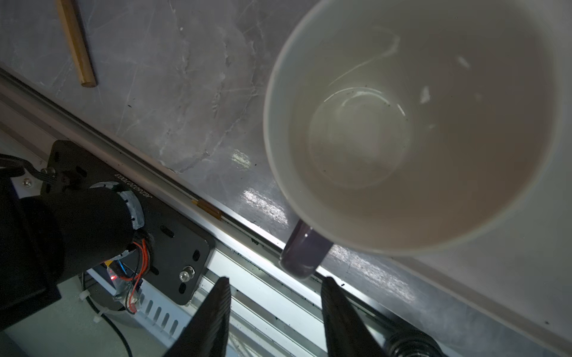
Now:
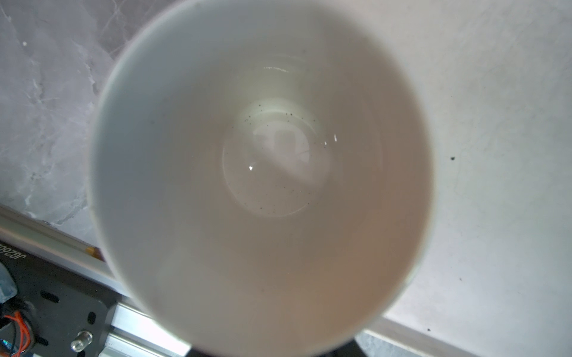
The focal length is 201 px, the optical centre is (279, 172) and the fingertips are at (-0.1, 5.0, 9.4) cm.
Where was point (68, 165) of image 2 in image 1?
[196, 123]
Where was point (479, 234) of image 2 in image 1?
out of view
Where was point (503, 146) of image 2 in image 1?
out of view
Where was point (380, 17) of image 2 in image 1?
out of view
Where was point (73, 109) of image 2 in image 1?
[207, 78]
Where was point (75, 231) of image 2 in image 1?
[193, 179]
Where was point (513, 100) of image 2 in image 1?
out of view
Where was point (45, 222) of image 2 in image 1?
[171, 170]
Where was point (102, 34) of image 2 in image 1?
[239, 18]
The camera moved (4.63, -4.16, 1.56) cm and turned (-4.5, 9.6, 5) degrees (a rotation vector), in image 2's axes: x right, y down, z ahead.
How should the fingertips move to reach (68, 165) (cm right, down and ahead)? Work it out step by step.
Match in image 1: (196, 123)
Lens distortion: small
Without the rotation = (196, 123) rotated by (4.5, -9.6, -5) degrees = (145, 110)
Disparity in x = 145 - 68 = 77 px
Pixels from centre = 145 - 279 = -134 px
Depth = (focal length * move right - pixels from centre * move ahead) / disparity = (201 * 4.63 - (-134) * 1.56) / 77 = (930.63 - (-209.04)) / 77 = 1139.67 / 77 = 14.8 cm
Right of the camera = (x - centre x) * depth / focal length = (68 - 279) * 14.8 / 201 = -15.5 cm
Down from the camera = (y - centre y) * depth / focal length = (165 - 172) * 14.8 / 201 = -0.5 cm
From the fingertips = (right, down, depth) - fingertips = (-15.5, -0.5, 14.8) - (-0.1, 5.0, 9.4) = (-15.4, -5.5, 5.4) cm
Between the fingers? no
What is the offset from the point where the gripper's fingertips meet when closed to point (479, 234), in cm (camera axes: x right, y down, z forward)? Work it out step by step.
Match in image 1: out of view, so can't triangulate
Depth ≈ 13.5 cm
Right of the camera ≈ 13.5 cm
Down from the camera ≈ 3.9 cm
From the fingertips = (right, down, depth) - fingertips = (13.5, 3.9, 13.5) - (-0.1, 5.0, 9.4) = (13.6, -1.1, 4.1) cm
Between the fingers? no
